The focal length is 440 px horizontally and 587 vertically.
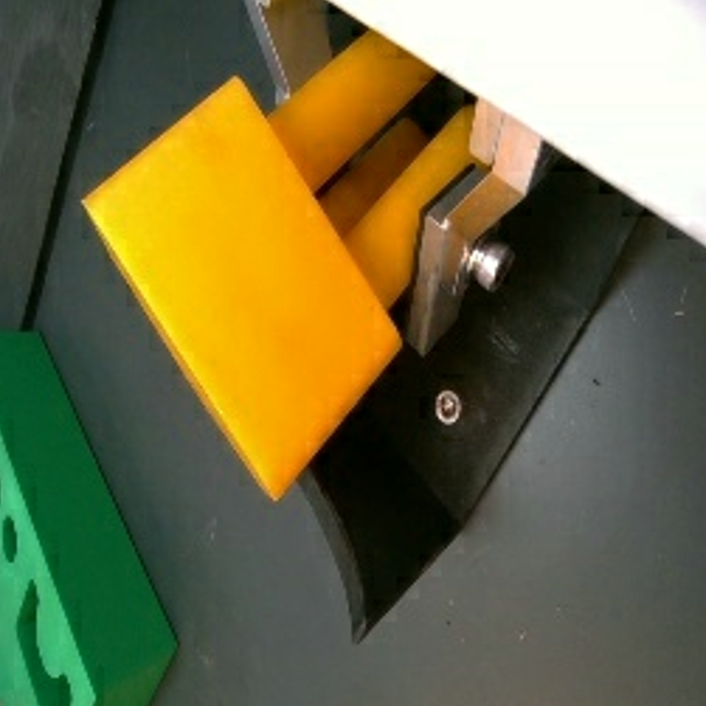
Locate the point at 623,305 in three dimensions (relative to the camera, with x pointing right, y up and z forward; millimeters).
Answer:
(86, 11, 142)

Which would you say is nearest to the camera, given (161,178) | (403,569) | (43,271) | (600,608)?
(161,178)

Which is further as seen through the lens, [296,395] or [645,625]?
[645,625]

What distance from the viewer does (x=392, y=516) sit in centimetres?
14.0

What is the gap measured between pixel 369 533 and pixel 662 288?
10.6cm

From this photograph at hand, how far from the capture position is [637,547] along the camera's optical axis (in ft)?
0.46

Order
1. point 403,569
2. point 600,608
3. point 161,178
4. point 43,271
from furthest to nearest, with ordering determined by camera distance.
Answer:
point 43,271, point 600,608, point 403,569, point 161,178

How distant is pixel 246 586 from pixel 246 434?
15.7cm

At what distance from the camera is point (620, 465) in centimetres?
14.2

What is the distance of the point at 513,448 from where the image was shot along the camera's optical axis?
15.9cm

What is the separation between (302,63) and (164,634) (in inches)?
9.62

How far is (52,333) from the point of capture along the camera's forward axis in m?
0.34

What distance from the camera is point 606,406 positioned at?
0.472 feet

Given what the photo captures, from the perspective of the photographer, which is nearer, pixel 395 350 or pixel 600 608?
pixel 395 350

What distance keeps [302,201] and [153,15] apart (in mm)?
239

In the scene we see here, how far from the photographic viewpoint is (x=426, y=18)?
78 millimetres

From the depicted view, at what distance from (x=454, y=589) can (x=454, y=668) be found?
0.076 feet

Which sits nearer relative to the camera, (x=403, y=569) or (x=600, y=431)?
(x=403, y=569)

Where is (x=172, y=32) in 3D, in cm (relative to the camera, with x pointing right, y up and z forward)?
(-10.8, 14.4, 26.0)

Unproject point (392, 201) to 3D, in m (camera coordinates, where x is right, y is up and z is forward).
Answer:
(0.011, 0.032, 0.123)

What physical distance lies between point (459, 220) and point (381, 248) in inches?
0.85

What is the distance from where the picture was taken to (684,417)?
0.13m

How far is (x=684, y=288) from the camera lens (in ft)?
0.44
